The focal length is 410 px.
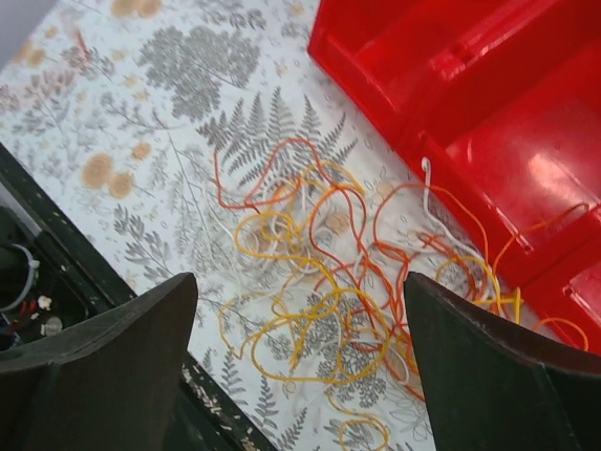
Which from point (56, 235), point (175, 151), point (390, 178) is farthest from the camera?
point (56, 235)

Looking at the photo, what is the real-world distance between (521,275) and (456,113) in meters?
0.111

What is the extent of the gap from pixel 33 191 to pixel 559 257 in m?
0.498

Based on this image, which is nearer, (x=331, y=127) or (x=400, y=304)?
(x=400, y=304)

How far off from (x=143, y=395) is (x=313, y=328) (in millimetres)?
208

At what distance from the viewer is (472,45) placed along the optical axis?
0.777ft

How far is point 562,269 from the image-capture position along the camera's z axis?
210 millimetres

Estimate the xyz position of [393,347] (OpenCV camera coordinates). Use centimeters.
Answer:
(6.3, 8.3, 27.8)

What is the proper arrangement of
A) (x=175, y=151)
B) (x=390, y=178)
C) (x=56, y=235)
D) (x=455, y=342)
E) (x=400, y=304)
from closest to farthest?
(x=455, y=342) → (x=400, y=304) → (x=390, y=178) → (x=175, y=151) → (x=56, y=235)

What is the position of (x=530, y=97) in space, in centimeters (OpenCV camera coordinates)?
(16.6, -9.3, 29.4)

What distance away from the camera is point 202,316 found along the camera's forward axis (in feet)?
1.096

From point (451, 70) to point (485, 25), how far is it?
34 mm

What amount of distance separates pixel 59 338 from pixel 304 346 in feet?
0.747

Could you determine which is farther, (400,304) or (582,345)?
(400,304)

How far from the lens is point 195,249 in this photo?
13.99 inches

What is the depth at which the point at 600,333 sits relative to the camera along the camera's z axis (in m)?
0.206

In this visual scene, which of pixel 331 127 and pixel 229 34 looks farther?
pixel 229 34

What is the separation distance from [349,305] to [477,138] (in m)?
0.152

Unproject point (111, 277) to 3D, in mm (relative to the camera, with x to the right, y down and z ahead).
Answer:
(-175, 48, 381)

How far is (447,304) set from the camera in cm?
11.0

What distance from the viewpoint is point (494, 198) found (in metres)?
0.282

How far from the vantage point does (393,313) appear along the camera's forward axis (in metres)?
0.283

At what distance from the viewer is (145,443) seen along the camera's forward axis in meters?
0.103
